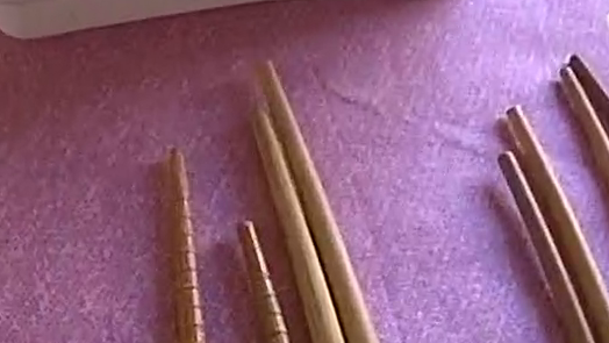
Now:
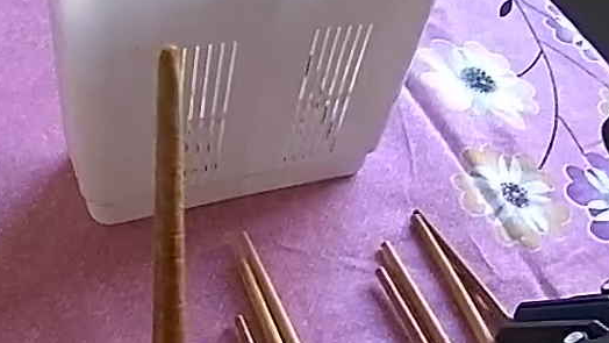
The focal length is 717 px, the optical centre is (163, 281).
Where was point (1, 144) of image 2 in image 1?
out of view
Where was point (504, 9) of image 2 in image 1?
out of view
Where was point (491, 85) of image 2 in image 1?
out of view
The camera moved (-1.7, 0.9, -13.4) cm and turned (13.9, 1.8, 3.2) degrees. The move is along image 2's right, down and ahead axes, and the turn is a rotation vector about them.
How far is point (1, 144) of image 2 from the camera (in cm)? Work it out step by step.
Same point in image 1: out of view, so can't triangulate
Depth ≈ 32.8 cm
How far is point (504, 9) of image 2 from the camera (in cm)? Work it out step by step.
Same point in image 1: out of view, so can't triangulate
Depth ≈ 41.3 cm
